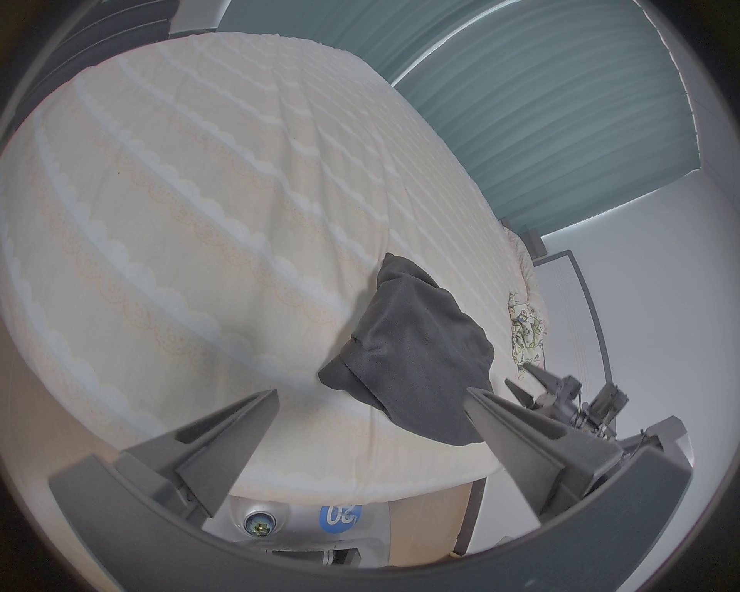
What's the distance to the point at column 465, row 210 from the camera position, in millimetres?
Around 636 mm.
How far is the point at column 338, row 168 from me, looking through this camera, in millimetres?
247 mm.
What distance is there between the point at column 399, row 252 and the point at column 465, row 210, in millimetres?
That's roughly 523 mm.
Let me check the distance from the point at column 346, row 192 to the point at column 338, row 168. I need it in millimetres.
45 mm or so.
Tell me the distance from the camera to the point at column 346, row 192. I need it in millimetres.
The depth is 242 mm.
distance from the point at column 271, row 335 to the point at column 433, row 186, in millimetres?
Approximately 529 mm.
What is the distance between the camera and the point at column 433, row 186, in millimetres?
I'd say 482 mm.
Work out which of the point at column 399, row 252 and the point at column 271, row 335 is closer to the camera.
Should be the point at column 271, row 335.
